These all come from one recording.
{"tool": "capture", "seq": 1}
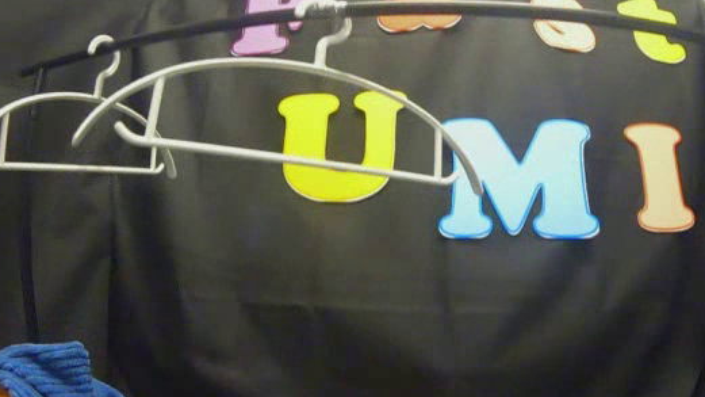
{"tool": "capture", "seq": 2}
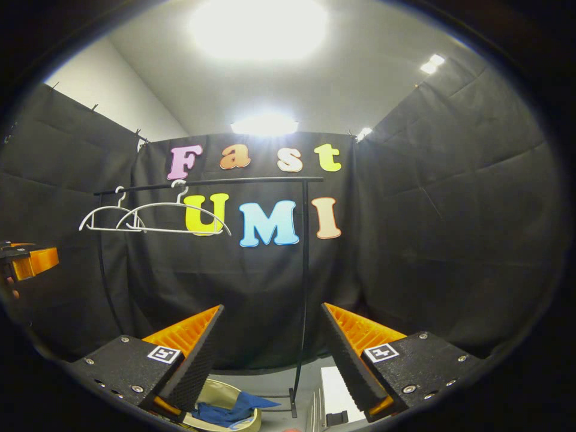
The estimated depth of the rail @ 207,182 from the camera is 56.0 centimeters.
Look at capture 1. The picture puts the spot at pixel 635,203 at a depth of 82.9 centimeters.
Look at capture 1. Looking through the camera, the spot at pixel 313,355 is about 90.1 centimeters away.
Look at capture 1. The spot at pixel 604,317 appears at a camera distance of 80.0 centimeters.
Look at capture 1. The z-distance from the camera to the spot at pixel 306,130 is 103.9 centimeters.
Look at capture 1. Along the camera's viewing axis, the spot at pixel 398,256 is 91.5 centimeters out.
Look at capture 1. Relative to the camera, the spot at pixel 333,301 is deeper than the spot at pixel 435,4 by 55.6 centimeters.
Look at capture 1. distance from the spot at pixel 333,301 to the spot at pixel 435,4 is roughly 73.1 centimeters
